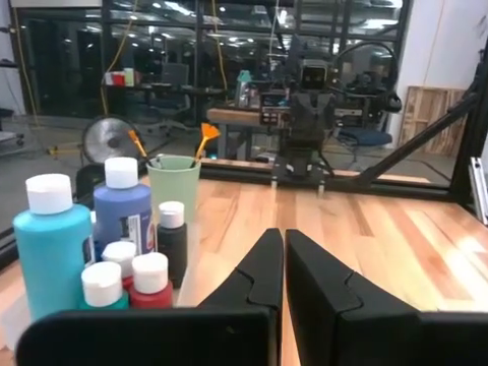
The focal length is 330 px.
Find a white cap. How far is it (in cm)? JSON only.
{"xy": [49, 189], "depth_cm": 22.5}
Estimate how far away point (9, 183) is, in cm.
283.9
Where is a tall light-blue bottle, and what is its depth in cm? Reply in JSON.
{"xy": [53, 225], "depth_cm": 22.6}
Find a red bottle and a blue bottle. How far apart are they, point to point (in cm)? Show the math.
Red bottle: at (150, 291), depth: about 25.4 cm
Blue bottle: at (121, 198), depth: about 28.3 cm
Difference across the image: about 7.9 cm
Depth difference = 28.3 - 25.4 = 2.9 cm
Straight-line distance = sqrt(difference across the image^2 + depth difference^2) = sqrt(7.9^2 + 2.9^2) = 8.4 cm
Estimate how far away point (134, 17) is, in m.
3.930
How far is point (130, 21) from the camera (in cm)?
395.6
